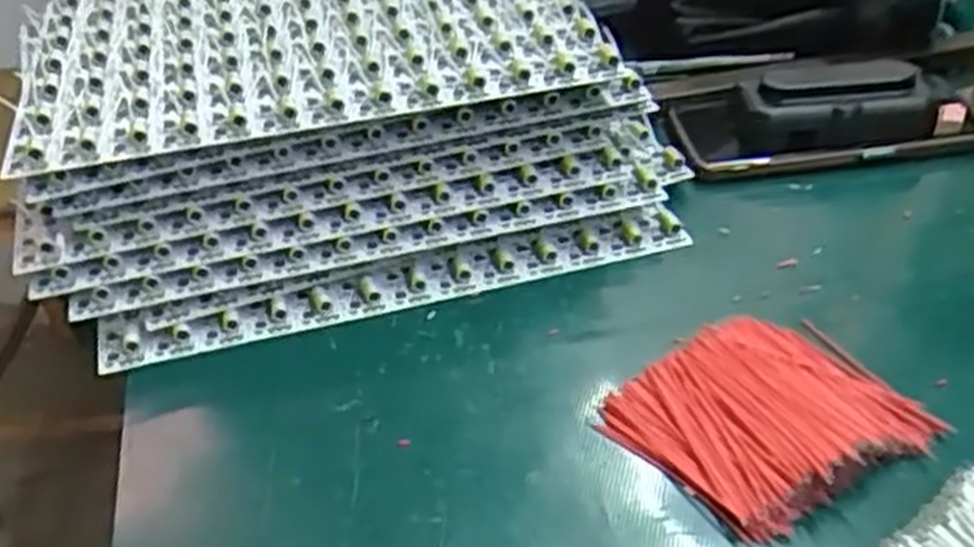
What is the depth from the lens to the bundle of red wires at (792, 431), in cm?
37.3
